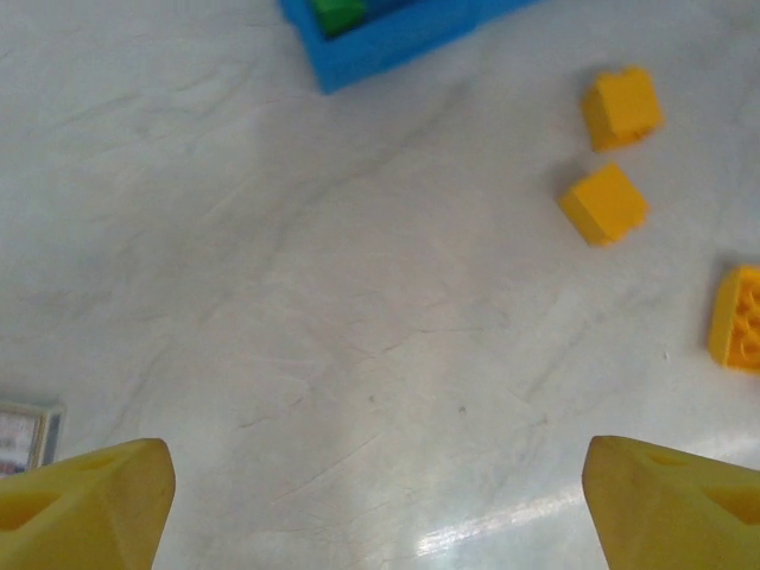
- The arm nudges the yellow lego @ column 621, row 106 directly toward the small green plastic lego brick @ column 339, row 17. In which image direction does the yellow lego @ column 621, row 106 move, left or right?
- left
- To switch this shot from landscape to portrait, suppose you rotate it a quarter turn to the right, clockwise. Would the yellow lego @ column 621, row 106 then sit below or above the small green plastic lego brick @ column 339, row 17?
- below
